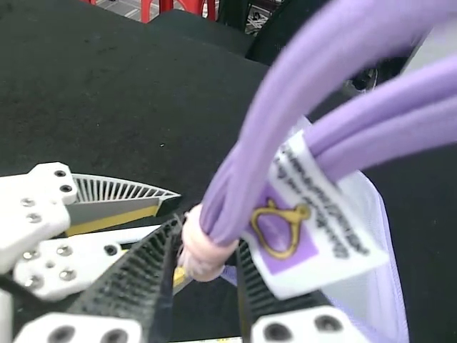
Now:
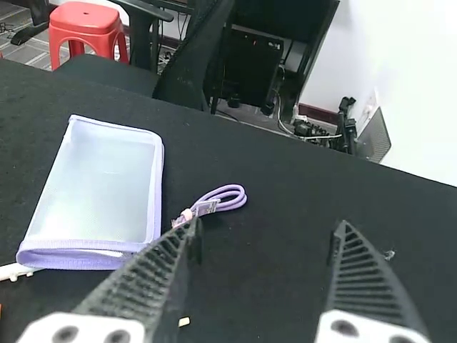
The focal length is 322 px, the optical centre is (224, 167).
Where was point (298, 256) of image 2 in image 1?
[422, 282]
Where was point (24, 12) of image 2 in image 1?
out of view
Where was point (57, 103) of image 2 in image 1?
[147, 57]
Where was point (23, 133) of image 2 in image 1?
[110, 89]
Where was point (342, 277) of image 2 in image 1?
on the gripper
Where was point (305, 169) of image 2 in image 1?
[437, 166]
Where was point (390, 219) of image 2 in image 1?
out of view
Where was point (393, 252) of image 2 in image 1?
out of view
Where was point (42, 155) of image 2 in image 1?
[127, 114]
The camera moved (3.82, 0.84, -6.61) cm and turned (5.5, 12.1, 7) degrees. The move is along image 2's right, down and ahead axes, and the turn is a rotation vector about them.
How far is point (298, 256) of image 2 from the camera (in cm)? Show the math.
Match in image 1: (422, 282)
Lens distortion: small
Corrected for the turn = (422, 282) rotated by (-5.5, -12.1, -7) degrees = (356, 284)
Shift in x = 356 - 298 = 58 px
Pixels from centre = 356 - 224 = 132 px
Depth = (focal length · move right - pixels from centre · move ahead) / shift = (322 · 3.82 - 132 · (-6.61)) / 58 = (1230.04 - (-872.52)) / 58 = 2102.56 / 58 = 36.3 cm
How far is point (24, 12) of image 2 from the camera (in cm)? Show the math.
Match in image 1: out of view, so can't triangulate
Estimated depth ≈ 233.0 cm
